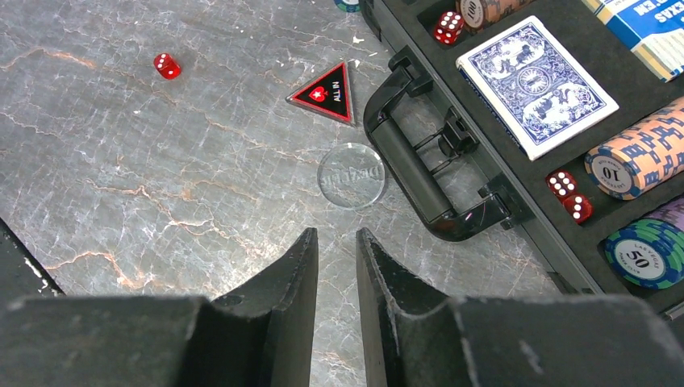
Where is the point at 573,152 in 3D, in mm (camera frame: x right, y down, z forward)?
(156, -28, 231)

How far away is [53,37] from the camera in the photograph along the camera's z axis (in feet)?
1.241

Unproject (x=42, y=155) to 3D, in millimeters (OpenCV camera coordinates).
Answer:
(-297, -39, 344)

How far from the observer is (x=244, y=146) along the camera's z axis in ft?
1.050

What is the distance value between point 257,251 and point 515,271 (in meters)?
0.208

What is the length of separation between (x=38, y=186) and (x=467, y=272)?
40.4 centimetres

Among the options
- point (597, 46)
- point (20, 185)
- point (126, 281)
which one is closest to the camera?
point (597, 46)

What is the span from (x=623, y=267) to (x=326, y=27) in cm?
31.1

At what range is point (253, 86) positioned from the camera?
0.334 meters

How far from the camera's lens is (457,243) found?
0.278 meters

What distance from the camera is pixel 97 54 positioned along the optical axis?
0.366m

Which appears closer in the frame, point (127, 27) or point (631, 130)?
point (631, 130)

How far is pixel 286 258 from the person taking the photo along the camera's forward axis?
106 millimetres

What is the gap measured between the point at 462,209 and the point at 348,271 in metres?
0.105

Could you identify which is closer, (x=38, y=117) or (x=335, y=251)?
(x=335, y=251)

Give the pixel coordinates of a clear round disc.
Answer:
(351, 176)

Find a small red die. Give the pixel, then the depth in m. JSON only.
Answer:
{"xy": [167, 65], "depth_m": 0.332}

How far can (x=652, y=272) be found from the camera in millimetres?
211

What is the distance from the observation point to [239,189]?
31.0 cm
